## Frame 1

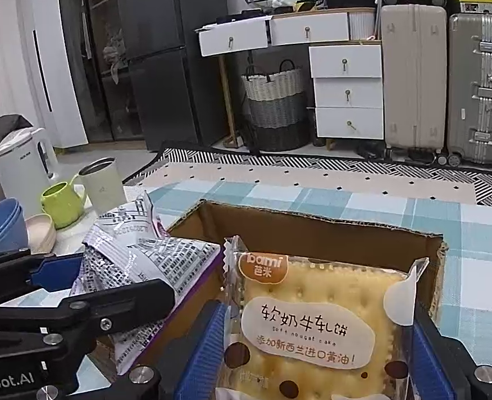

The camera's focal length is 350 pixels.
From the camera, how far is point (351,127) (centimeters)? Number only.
166
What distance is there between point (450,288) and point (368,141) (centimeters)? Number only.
152
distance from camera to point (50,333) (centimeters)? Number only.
11
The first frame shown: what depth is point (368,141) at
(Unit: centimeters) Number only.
168
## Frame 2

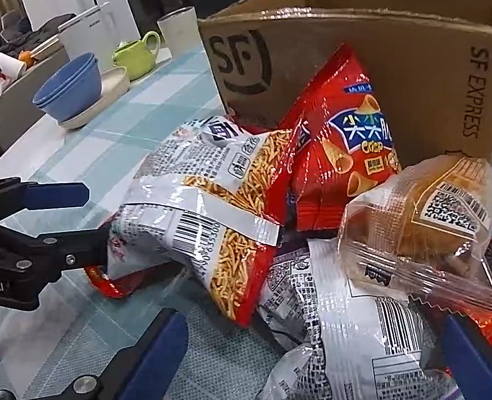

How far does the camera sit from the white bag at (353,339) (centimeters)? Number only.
10
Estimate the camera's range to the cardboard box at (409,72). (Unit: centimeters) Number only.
15
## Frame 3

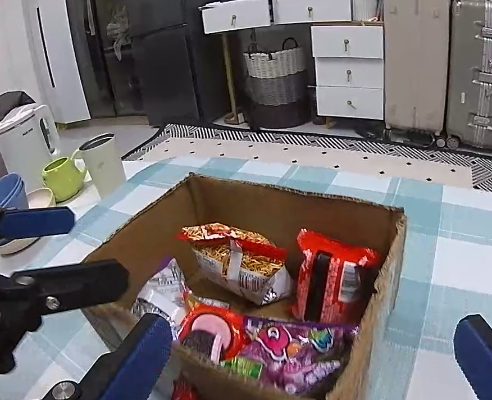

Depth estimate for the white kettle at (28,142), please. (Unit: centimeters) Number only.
80
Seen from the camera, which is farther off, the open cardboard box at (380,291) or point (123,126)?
point (123,126)
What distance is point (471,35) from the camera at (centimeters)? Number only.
113
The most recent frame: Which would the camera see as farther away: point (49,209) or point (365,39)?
point (365,39)
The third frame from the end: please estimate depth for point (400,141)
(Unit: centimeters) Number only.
155
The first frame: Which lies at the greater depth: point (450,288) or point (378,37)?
point (378,37)
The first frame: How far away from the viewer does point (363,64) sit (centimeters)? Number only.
146
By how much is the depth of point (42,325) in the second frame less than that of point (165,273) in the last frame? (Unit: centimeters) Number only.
8
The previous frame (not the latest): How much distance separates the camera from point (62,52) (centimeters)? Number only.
107
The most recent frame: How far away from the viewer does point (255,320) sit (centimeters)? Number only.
22
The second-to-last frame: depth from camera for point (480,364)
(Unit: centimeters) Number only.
7
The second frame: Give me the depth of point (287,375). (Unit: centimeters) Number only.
11
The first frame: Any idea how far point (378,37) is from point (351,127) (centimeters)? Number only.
48
